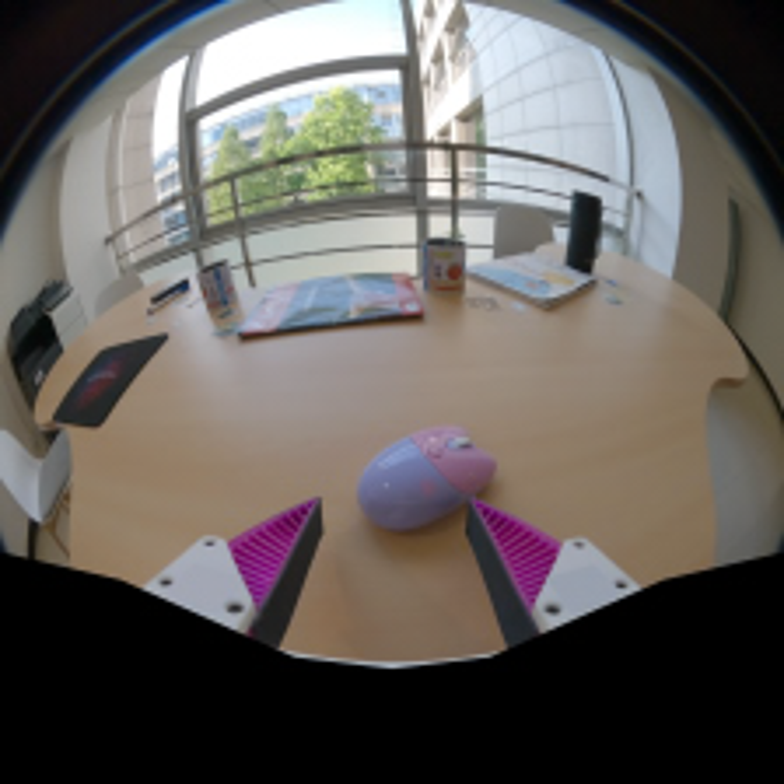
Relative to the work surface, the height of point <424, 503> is 28 mm.
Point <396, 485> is 36 mm above the work surface.
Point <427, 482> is 36 mm above the work surface.
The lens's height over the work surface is 201 mm.
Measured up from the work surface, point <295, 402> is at 0 mm.
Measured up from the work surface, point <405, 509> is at 26 mm.
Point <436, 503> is 26 mm above the work surface.
